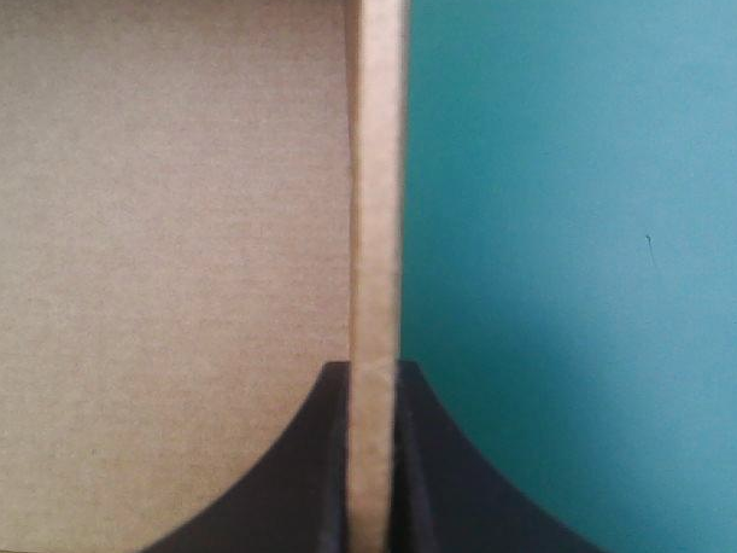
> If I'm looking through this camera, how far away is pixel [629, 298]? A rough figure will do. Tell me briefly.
30 cm or so.
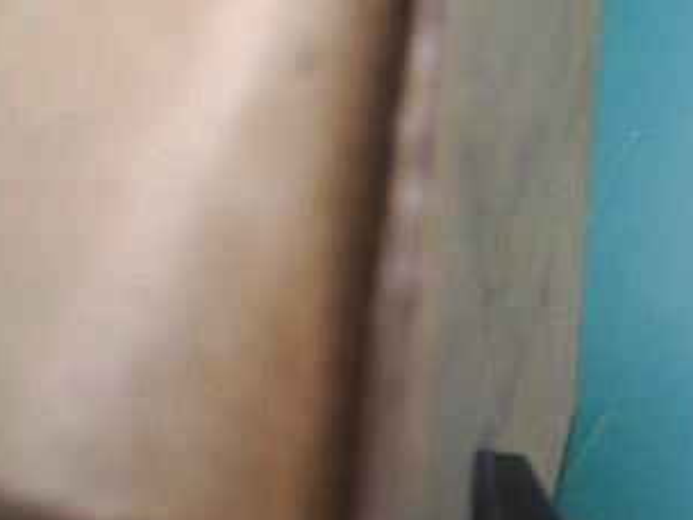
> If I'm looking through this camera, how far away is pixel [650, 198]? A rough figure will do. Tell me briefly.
24 cm or so.
